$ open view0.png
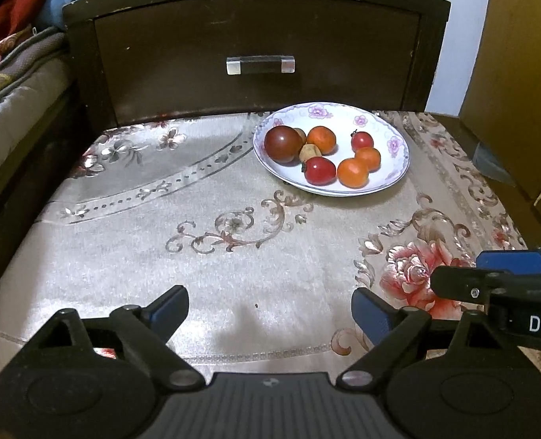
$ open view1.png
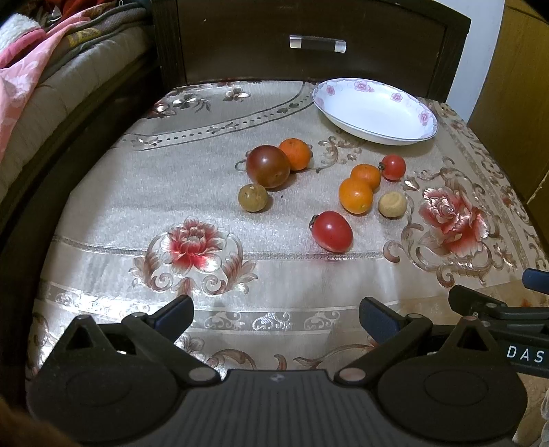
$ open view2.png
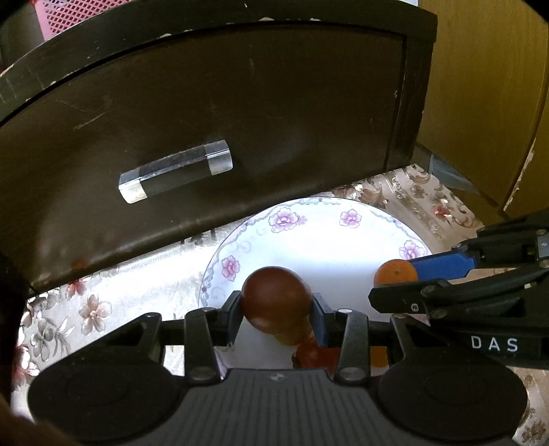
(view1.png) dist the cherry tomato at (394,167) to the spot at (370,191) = 0.058 m
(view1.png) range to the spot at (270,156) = 0.219 m
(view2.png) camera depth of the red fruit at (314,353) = 0.143 m
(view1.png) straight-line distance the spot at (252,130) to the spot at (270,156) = 0.109 m
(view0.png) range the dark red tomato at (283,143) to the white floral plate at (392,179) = 0.118 m
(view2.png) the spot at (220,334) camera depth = 0.103 m
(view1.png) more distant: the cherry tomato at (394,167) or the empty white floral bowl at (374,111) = The empty white floral bowl
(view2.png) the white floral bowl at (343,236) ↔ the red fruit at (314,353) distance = 0.111 m
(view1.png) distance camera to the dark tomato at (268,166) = 0.219 m
